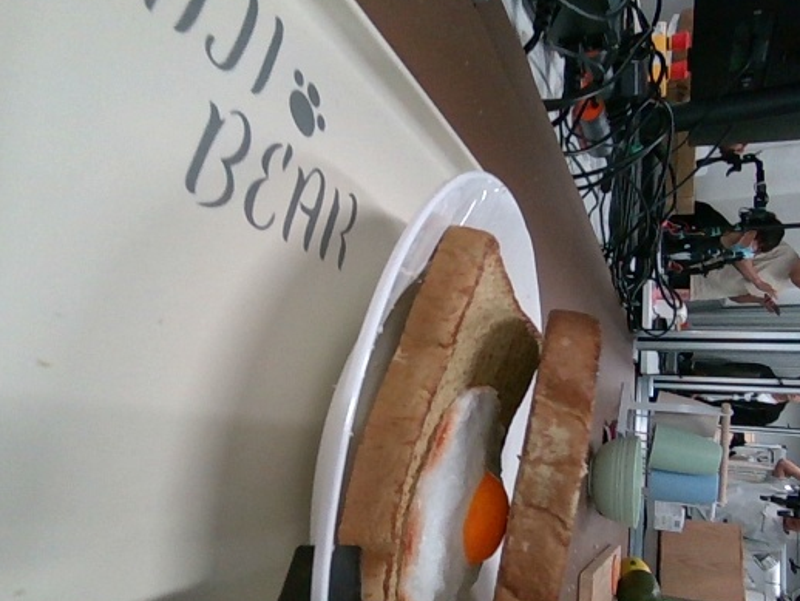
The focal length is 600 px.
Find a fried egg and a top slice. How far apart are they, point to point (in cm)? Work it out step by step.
Fried egg: at (484, 518), depth ~ 19.3 cm
Top slice: at (555, 456), depth ~ 17.5 cm
Offset in the image plane ~ 2.9 cm
Depth offset = 19.3 - 17.5 = 1.8 cm
Total distance = sqrt(offset in the image plane**2 + depth offset**2) = sqrt(2.9**2 + 1.8**2) = 3.4 cm
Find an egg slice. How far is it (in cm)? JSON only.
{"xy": [447, 499], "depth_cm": 18.5}
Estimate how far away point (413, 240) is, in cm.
17.3
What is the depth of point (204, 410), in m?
0.15
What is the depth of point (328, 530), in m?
0.14
